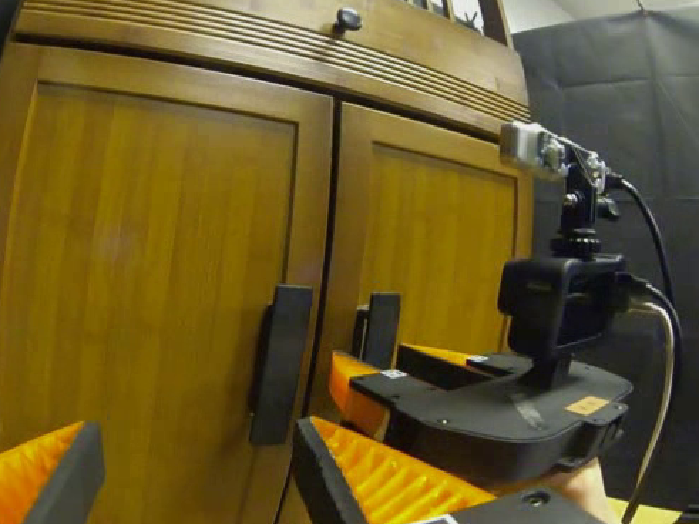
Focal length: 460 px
> Which is closer to the camera if you compare the small dark knob seen at column 348, row 20 and pixel column 466, row 124?
the small dark knob seen at column 348, row 20
> Pixel column 144, row 51 from the small dark knob seen at column 348, row 20, distance?
19.0 cm
> I'd like to know how much farther pixel column 158, row 108 is than pixel column 369, row 481 from where the camera is.
18.7 cm
> How much farther than pixel column 262, row 313 is pixel column 429, row 154 from the camera?
8.1 cm
